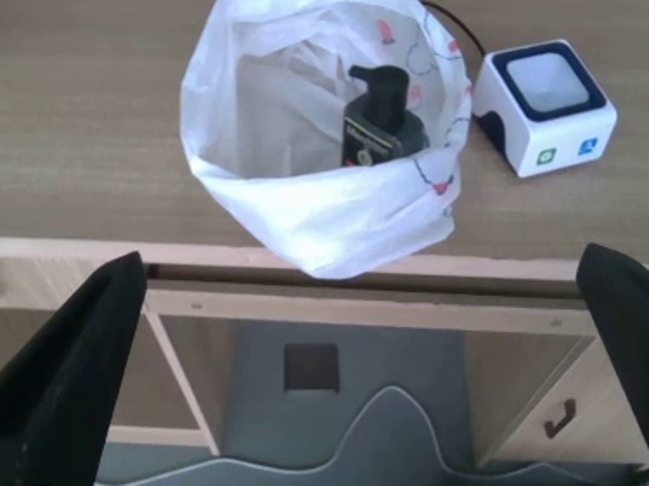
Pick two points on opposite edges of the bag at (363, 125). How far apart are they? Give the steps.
Physical size: about 24.1 cm
Endpoints: (180, 125), (469, 125)
Apparent size = 469 - 180 = 289 px
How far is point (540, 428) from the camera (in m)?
0.876
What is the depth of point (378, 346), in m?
1.246
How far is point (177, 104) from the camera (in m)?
0.608
